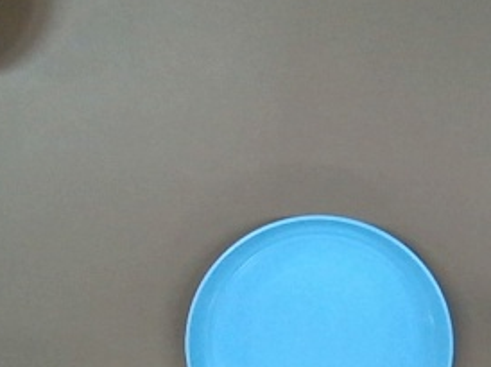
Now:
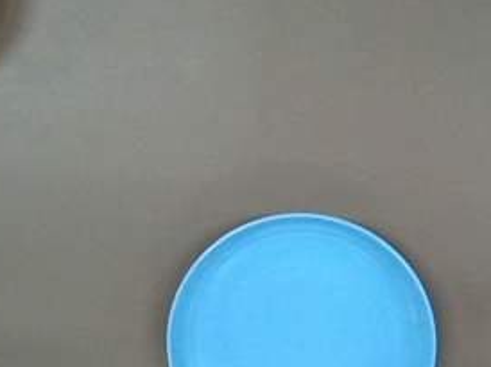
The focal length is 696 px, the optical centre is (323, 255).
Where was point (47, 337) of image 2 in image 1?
[65, 333]
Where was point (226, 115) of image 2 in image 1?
[250, 116]
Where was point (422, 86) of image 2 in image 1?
[444, 93]
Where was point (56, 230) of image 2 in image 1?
[77, 226]
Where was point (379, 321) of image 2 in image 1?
[396, 324]
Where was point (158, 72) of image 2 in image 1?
[183, 72]
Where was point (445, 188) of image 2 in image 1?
[465, 194]
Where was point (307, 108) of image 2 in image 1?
[330, 111]
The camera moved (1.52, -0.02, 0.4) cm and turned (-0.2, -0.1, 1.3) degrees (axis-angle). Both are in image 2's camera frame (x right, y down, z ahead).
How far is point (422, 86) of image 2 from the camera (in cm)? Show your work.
In image 1: (444, 93)
Lens distortion: small
Corrected for the turn = (444, 93) rotated by (0.2, 0.1, -1.3) degrees = (442, 88)
Shift in x = 442 - 422 = 20 px
Pixels from centre = 442 - 323 = 119 px
Depth = (focal length × move right - pixels from centre × move ahead) / shift = (696 × 1.52 - 119 × 0.4) / 20 = (1057.92 - 47.6) / 20 = 1010.32 / 20 = 50.5 cm
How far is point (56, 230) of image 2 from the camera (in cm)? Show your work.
In image 1: (77, 226)
Lens distortion: small
Corrected for the turn = (77, 226) rotated by (0.2, 0.1, -1.3) degrees = (78, 229)
Shift in x = 78 - 56 = 22 px
Pixels from centre = 78 - 323 = -245 px
Depth = (focal length × move right - pixels from centre × move ahead) / shift = (696 × 1.52 - (-245) × 0.4) / 22 = (1057.92 - (-98)) / 22 = 1155.92 / 22 = 52.5 cm
